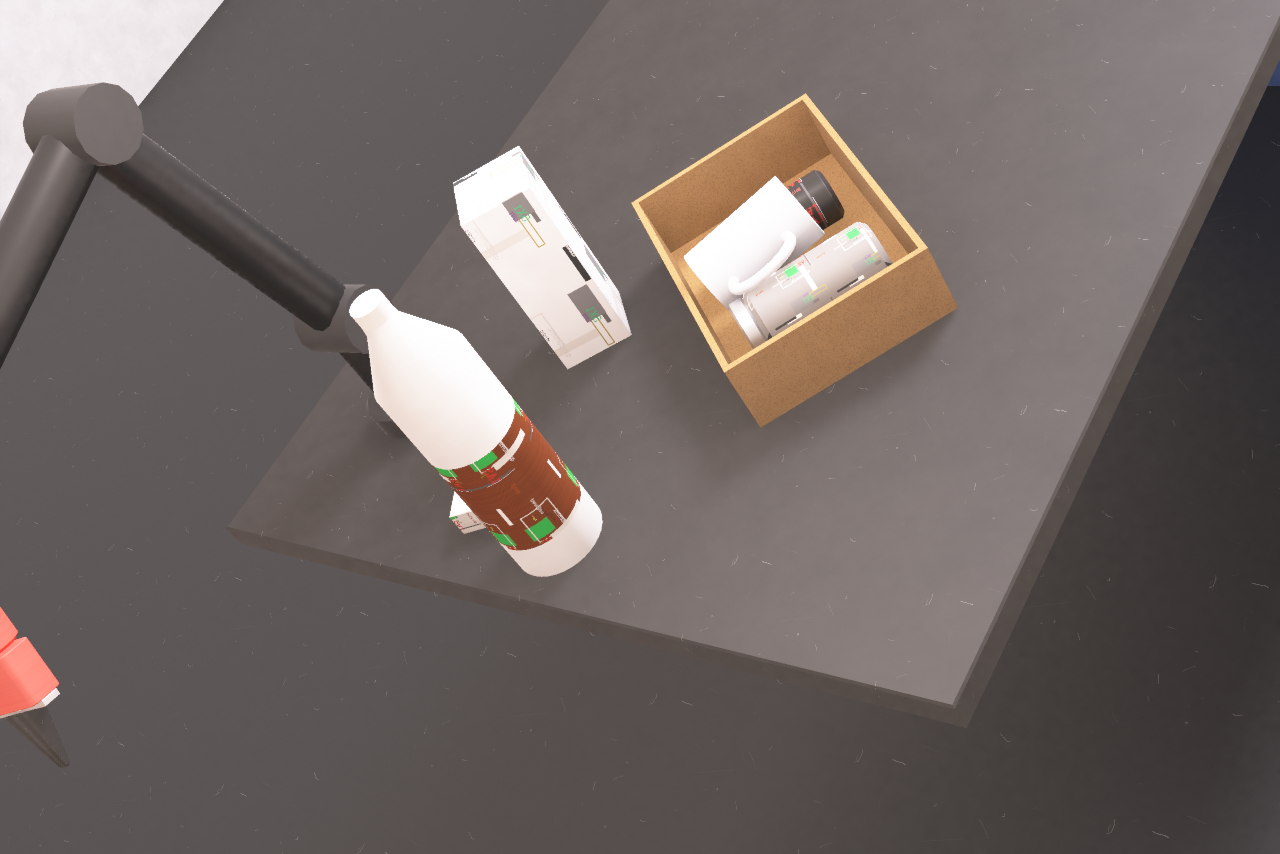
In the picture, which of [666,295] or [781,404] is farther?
[666,295]

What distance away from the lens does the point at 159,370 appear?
370.2cm

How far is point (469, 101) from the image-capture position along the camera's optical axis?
12.552ft

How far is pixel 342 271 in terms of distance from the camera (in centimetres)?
360.8

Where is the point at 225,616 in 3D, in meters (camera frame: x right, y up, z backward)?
(-0.731, -0.334, -3.029)

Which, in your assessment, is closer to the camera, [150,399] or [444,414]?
[444,414]

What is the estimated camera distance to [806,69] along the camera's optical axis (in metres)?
1.834

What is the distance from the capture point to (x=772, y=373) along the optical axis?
1475 millimetres

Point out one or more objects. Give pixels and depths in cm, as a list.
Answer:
- bottle [477, 438]: 139.6 cm
- mug [753, 243]: 153.0 cm

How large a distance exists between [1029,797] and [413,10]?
285.0 cm

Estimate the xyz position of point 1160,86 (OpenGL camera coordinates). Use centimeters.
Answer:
(47.0, 30.7, -155.0)

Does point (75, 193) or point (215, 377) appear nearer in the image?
point (75, 193)

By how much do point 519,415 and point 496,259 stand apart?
219 mm

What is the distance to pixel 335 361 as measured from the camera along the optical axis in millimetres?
3396

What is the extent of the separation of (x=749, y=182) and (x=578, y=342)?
0.773 ft

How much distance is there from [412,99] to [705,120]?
2.221 metres

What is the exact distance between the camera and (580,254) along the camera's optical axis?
1630 millimetres

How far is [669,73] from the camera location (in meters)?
1.960
